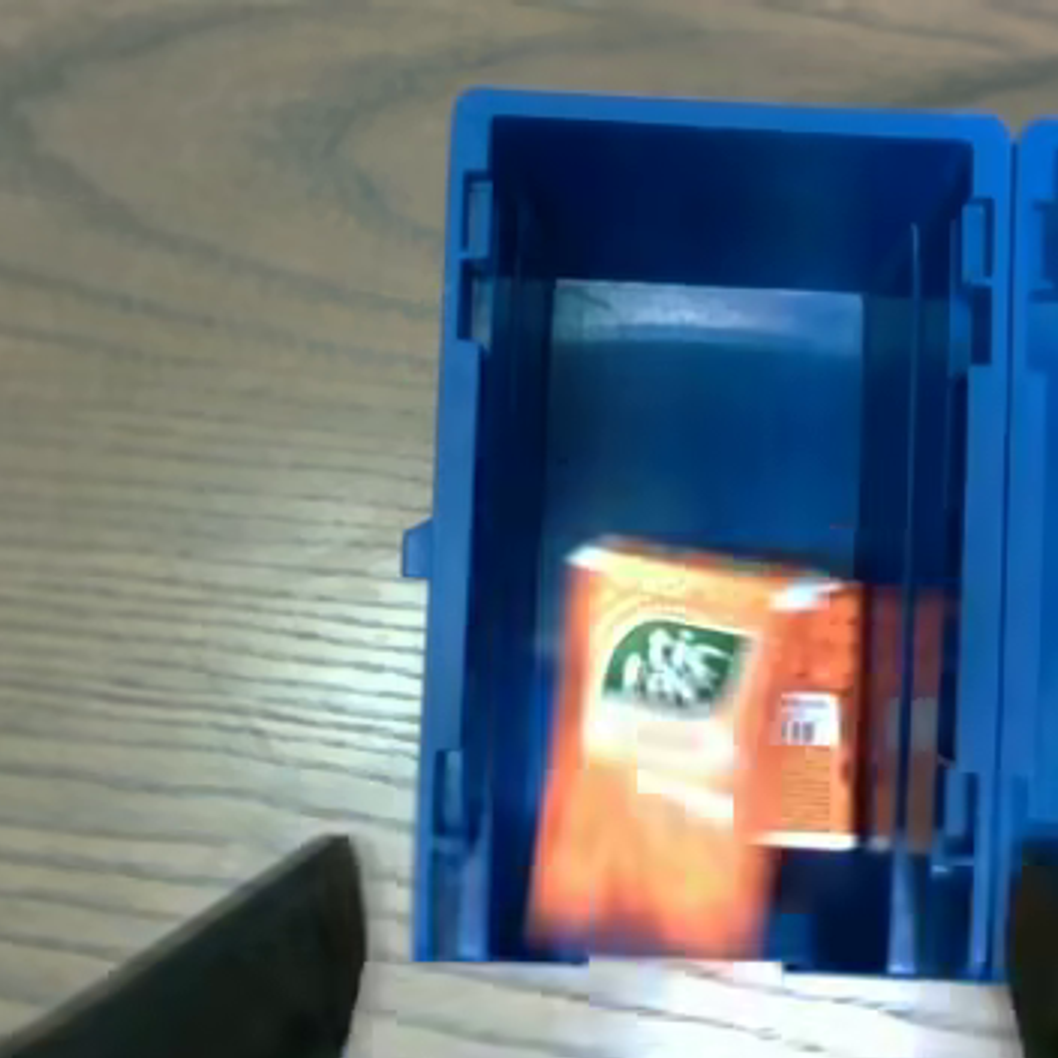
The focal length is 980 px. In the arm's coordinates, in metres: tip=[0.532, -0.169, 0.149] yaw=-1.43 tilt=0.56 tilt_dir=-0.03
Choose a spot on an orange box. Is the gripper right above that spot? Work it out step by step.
Orange box: pixel (692, 764)
Spot straight below the gripper: (643, 757)
Error right in the picture ≈ 0.010 m
Error up in the picture ≈ -0.001 m
Picture right, in the arm's axes = (cos(yaw), sin(yaw)) = (cos(-1.43), sin(-1.43)) = (0.140, -0.990)
Picture up, in the arm's axes = (-sin(yaw), cos(yaw)) = (0.990, 0.140)
Move = error right × picture right + error up × picture up = 0.010 × (0.140, -0.990) + (-0.001) × (0.990, 0.140) = (0.000, -0.010) m
Goal = tip + move = (0.532, -0.169) + (0.000, -0.010) = (0.532, -0.179) m
Length of the move = √(0.000² + (-0.010)²) = 0.010 m
Lined up (within 0.02 m)? 0.010 < 0.02, so yes
